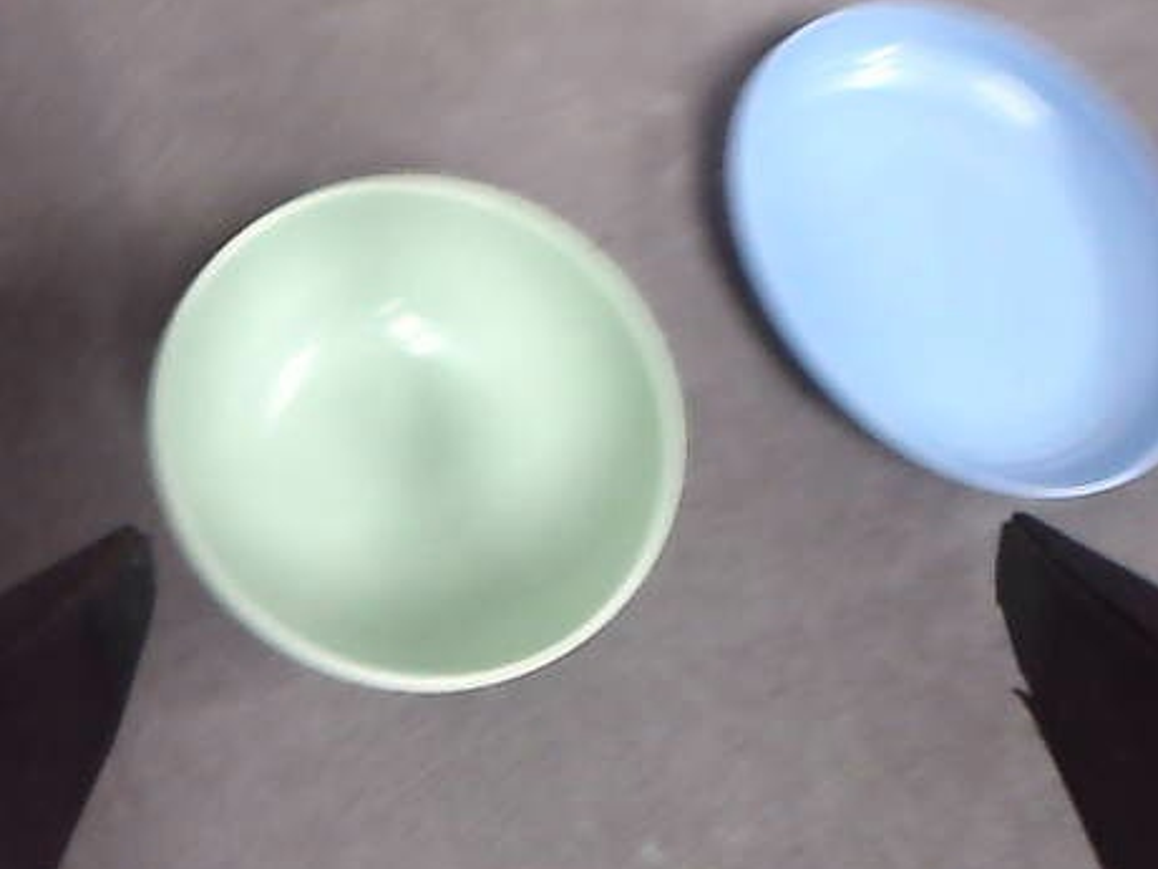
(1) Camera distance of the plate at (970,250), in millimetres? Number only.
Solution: 442
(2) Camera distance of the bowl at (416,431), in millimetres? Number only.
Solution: 343
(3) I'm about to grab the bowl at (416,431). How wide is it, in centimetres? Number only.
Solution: 13.9
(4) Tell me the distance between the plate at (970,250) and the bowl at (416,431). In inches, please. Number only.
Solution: 9.1
